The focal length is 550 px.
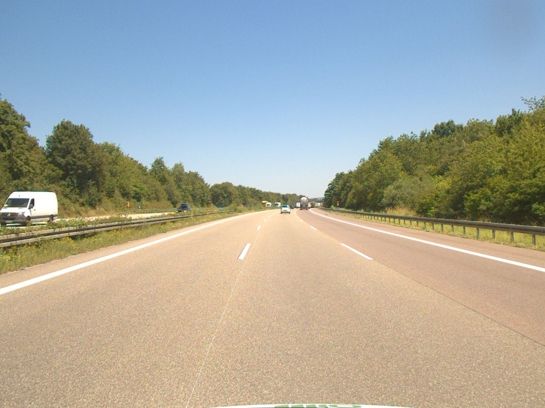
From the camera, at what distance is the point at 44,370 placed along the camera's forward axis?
5236 mm

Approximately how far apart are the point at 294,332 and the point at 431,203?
44743 mm

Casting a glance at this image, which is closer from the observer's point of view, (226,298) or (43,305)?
(43,305)

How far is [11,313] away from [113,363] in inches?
140

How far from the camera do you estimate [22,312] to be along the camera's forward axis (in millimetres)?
8136

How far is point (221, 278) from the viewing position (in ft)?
38.2

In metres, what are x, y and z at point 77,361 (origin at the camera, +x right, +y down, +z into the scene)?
(-1.94, 1.49, 5.53)

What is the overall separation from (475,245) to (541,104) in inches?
1001

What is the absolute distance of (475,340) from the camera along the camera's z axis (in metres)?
6.31

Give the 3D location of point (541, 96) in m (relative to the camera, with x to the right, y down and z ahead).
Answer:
(20.50, -7.84, 41.29)

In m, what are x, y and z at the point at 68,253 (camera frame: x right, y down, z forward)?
(-6.37, 1.48, 17.42)

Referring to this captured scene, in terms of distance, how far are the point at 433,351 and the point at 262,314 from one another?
8.97 ft

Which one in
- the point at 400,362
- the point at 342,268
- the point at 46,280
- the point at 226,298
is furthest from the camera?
the point at 342,268

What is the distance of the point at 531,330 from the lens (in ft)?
22.0

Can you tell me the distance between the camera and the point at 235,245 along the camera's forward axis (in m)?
21.3

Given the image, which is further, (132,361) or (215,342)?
(215,342)

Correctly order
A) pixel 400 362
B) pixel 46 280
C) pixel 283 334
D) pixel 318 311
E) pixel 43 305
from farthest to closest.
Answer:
pixel 46 280, pixel 43 305, pixel 318 311, pixel 283 334, pixel 400 362

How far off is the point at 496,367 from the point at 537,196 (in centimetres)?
2806

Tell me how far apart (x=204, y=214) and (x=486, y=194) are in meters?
28.3

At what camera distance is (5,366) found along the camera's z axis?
17.6ft

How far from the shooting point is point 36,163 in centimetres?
6904

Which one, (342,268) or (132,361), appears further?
(342,268)

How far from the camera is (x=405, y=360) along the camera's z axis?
17.8 ft
